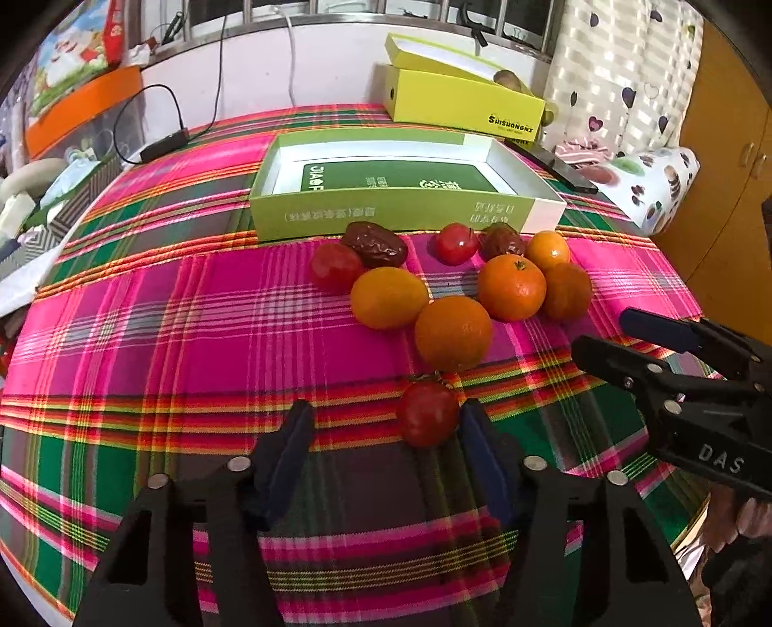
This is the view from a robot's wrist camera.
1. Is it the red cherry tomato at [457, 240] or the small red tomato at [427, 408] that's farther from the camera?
red cherry tomato
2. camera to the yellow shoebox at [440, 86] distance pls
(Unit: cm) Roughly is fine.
35
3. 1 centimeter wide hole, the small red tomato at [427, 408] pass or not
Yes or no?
no
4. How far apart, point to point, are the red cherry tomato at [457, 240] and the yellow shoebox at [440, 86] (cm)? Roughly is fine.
37
